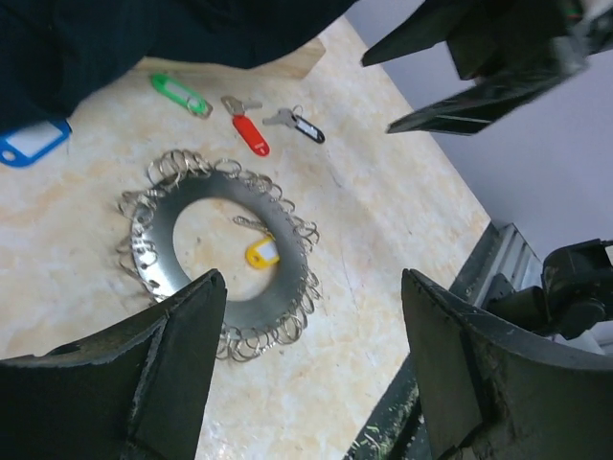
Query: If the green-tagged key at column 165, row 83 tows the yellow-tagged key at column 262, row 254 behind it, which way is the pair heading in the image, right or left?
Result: left
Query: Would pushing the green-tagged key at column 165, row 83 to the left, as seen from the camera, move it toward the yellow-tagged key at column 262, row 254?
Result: no
